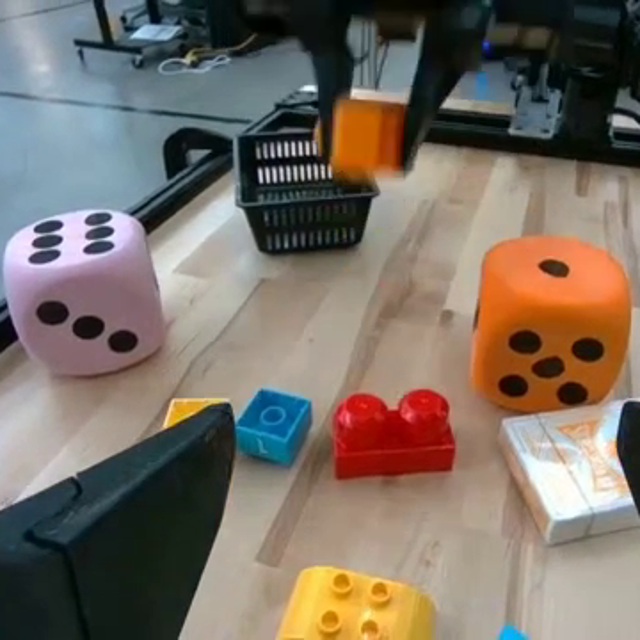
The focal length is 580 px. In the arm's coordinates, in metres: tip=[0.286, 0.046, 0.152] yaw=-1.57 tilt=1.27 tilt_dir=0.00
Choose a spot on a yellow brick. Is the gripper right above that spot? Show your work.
Yellow brick: pixel (349, 605)
Spot straight below the gripper: below the image
Error right in the image: about -0.023 m
Error up in the image: about 0.041 m
Image right, in the arm's axes = (cos(yaw), sin(yaw)) = (cos(-1.57), sin(-1.57)) = (0.001, -1.000)
Image up, in the arm's axes = (-sin(yaw), cos(yaw)) = (1.000, 0.001)
Move = error right * image right + error up * image up = -0.023 * (0.001, -1.000) + 0.041 * (1.000, 0.001) = (0.041, 0.023) m
Target = tip + move = (0.286, 0.046) + (0.041, 0.023) = (0.327, 0.069) m
Distance to move = sqrt(0.041^2 + 0.023^2) = 0.047 m
Lined up (within 0.02 m)? 0.047 >= 0.02, so no
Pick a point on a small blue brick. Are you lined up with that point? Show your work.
Small blue brick: pixel (274, 424)
Spot straight below the gripper: below the image
Error right in the image: about -0.067 m
Error up in the image: about 0.137 m
Image right, in the arm's axes = (cos(yaw), sin(yaw)) = (cos(-1.57), sin(-1.57)) = (0.001, -1.000)
Image up, in the arm's axes = (-sin(yaw), cos(yaw)) = (1.000, 0.001)
Move = error right * image right + error up * image up = -0.067 * (0.001, -1.000) + 0.137 * (1.000, 0.001) = (0.137, 0.067) m
Target = tip + move = (0.286, 0.046) + (0.137, 0.067) = (0.423, 0.113) m
Distance to move = sqrt(0.137^2 + 0.067^2) = 0.153 m
Lined up (within 0.02 m)? 0.153 >= 0.02, so no
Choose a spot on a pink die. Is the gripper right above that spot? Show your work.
Pink die: pixel (80, 281)
Spot straight below the gripper: below the image
Error right in the image: about -0.180 m
Error up in the image: about 0.197 m
Image right, in the arm's axes = (cos(yaw), sin(yaw)) = (cos(-1.57), sin(-1.57)) = (0.001, -1.000)
Image up, in the arm's axes = (-sin(yaw), cos(yaw)) = (1.000, 0.001)
Move = error right * image right + error up * image up = -0.180 * (0.001, -1.000) + 0.197 * (1.000, 0.001) = (0.197, 0.180) m
Target = tip + move = (0.286, 0.046) + (0.197, 0.180) = (0.483, 0.226) m
Distance to move = sqrt(0.197^2 + 0.180^2) = 0.267 m
Lined up (within 0.02 m)? 0.267 >= 0.02, so no
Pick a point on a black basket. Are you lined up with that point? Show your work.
Black basket: pixel (306, 210)
Spot straight below the gripper: below the image
Error right in the image: about -0.069 m
Error up in the image: about 0.341 m
Image right, in the arm's axes = (cos(yaw), sin(yaw)) = (cos(-1.57), sin(-1.57)) = (0.001, -1.000)
Image up, in the arm's axes = (-sin(yaw), cos(yaw)) = (1.000, 0.001)
Move = error right * image right + error up * image up = -0.069 * (0.001, -1.000) + 0.341 * (1.000, 0.001) = (0.341, 0.069) m
Target = tip + move = (0.286, 0.046) + (0.341, 0.069) = (0.627, 0.115) m
Distance to move = sqrt(0.341^2 + 0.069^2) = 0.348 m
Lined up (within 0.02 m)? 0.348 >= 0.02, so no
